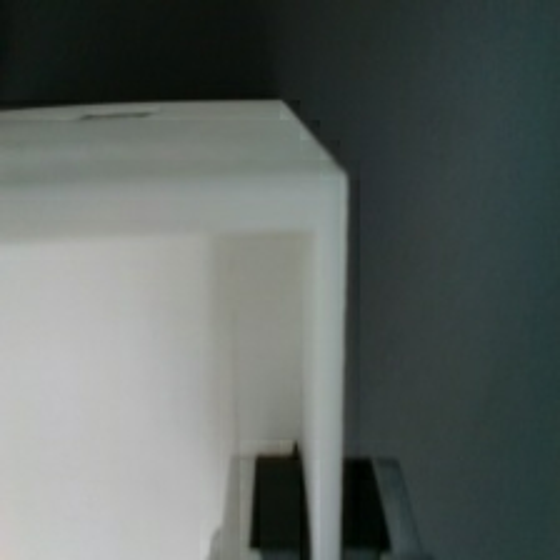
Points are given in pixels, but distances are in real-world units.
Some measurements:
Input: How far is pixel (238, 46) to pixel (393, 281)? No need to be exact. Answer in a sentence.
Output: It comes to 4 inches.
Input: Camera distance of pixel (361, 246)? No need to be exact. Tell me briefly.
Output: Looks like 7 inches.
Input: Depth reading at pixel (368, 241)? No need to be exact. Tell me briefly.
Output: Somewhere near 7 inches.
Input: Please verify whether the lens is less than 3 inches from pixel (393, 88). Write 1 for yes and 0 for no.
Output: 0
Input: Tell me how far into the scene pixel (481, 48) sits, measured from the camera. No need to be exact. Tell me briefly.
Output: 7 inches from the camera.
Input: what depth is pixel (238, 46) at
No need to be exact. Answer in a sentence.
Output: I'd say 6 inches.
